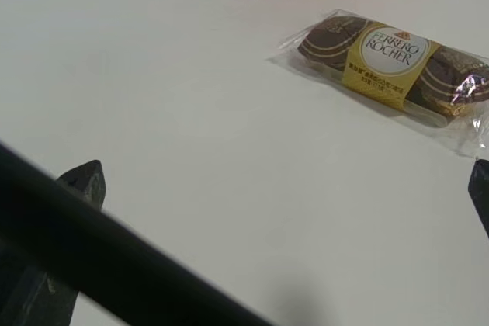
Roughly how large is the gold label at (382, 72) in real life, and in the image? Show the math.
Physical size ≈ 4.0 cm
Edge pixels: (372, 98), (401, 30)
Size in the image = sqrt((401 - 372)^2 + (98 - 30)^2) = 74 px
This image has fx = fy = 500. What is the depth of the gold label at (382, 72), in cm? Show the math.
Depth = focal length * physical size / size in the image = 500 * 4.0 / 74 = 27.0 cm
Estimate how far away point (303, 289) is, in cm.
20.0
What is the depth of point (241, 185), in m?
0.242
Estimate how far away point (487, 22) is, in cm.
34.7
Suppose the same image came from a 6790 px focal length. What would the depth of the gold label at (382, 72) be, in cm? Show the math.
Depth = focal length * physical size / size in the image = 6790 * 4.0 / 74 = 367.0 cm
